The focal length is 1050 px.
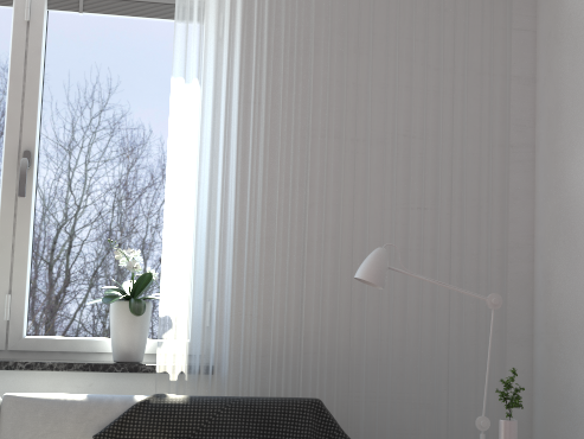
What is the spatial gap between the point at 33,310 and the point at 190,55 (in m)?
1.12

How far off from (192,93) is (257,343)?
0.93 m

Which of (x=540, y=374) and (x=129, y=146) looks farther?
(x=129, y=146)

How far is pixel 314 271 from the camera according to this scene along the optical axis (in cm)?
383

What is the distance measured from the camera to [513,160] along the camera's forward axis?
403cm

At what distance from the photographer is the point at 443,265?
388 cm

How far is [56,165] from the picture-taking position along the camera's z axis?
409 cm

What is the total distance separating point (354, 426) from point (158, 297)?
0.85 m

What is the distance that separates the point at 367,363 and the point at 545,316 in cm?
68

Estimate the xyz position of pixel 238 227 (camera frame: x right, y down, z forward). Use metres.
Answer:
(-0.19, 0.03, 3.81)

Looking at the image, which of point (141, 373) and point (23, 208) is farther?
point (23, 208)

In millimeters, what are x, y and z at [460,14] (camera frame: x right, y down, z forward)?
(645, -784, 3990)

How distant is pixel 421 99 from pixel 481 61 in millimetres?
285

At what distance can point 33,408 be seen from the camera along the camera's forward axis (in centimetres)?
341

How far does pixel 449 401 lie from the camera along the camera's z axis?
12.6 ft

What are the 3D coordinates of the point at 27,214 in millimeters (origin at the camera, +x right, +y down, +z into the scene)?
(-985, -20, 4014)

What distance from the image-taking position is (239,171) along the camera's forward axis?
3831 millimetres

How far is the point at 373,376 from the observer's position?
3801mm

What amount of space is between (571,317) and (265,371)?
109 cm

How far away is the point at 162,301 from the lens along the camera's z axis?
12.4 ft
